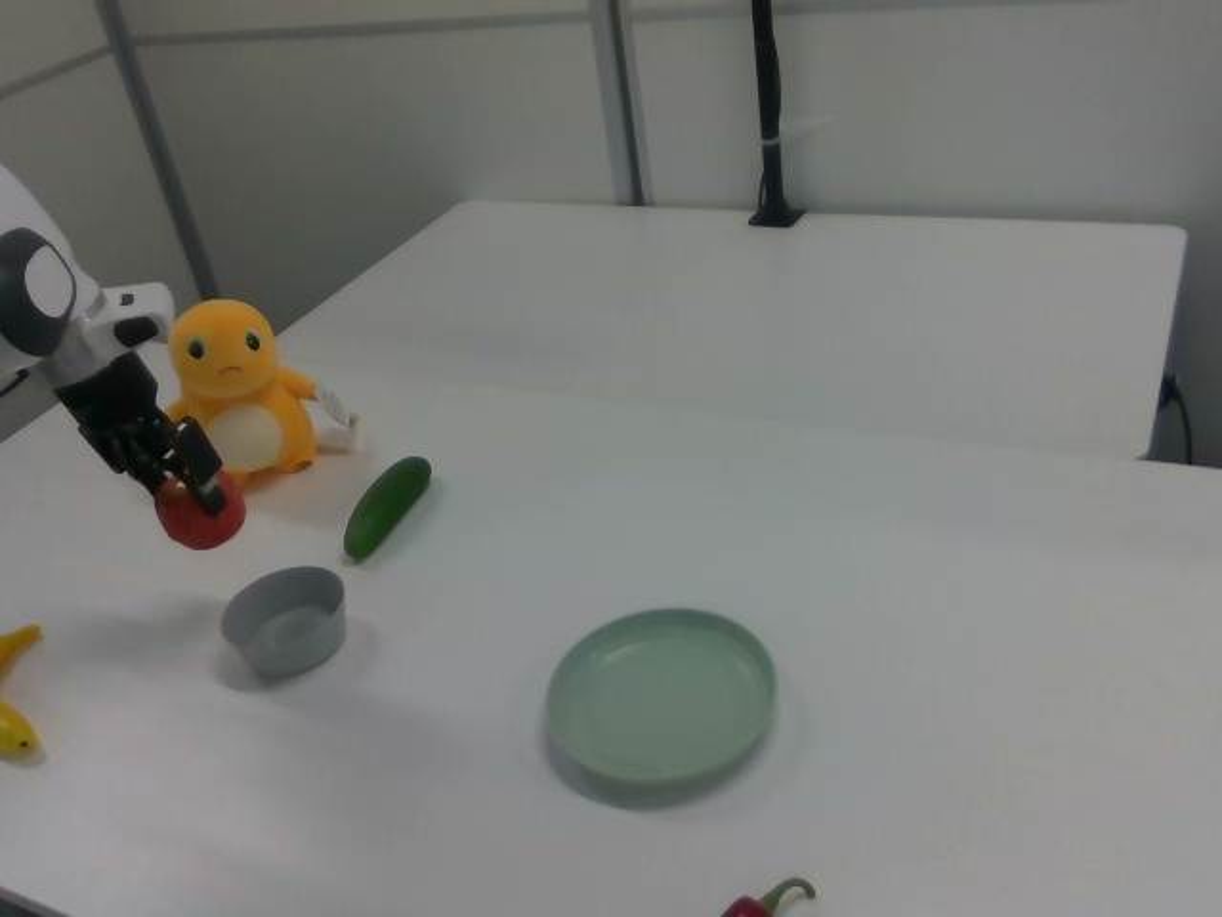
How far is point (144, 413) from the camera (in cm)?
101.3
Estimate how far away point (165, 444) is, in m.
1.04
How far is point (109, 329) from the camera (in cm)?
96.0
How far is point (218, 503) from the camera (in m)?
1.08
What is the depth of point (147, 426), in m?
1.02
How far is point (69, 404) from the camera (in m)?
0.99
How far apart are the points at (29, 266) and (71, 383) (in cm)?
15.4
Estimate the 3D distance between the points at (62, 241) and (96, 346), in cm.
8.8
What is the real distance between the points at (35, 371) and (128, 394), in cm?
7.4
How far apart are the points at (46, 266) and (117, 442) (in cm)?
21.4
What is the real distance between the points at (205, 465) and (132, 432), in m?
0.07
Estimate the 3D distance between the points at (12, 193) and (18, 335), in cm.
13.3
